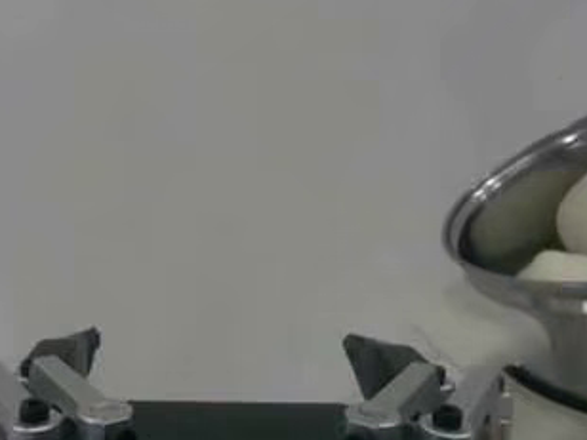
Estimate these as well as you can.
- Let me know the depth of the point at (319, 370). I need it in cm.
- Seen from the camera, the point at (319, 370) lies at a depth of 71.6 centimetres.
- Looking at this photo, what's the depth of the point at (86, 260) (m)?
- The z-distance from the camera to the point at (86, 260) is 0.654 metres.
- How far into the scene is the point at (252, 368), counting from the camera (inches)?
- From the lens, the point at (252, 368) is about 27.7 inches away.
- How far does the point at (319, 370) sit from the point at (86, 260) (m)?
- The straight-line distance between the point at (86, 260) and the point at (319, 370) is 0.284 metres.
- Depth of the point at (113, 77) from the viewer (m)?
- Along the camera's viewing axis, the point at (113, 77) is 0.621 metres out.
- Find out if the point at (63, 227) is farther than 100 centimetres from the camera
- no
